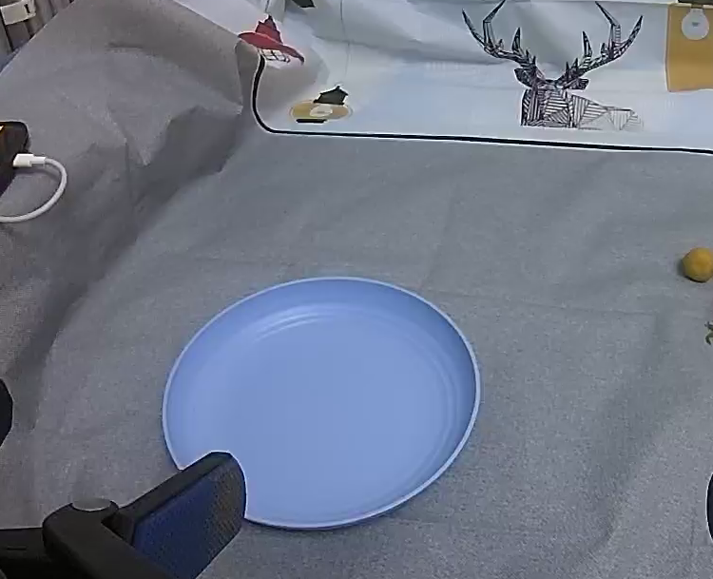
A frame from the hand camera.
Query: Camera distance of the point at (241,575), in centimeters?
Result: roughly 37.0cm
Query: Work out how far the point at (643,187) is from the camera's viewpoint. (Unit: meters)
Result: roughly 0.580m
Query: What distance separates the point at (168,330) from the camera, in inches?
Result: roughly 19.9in
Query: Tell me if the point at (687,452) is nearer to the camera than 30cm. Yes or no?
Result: no
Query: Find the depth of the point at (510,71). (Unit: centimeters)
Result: roughly 71.8cm
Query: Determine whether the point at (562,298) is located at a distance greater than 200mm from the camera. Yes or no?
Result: yes
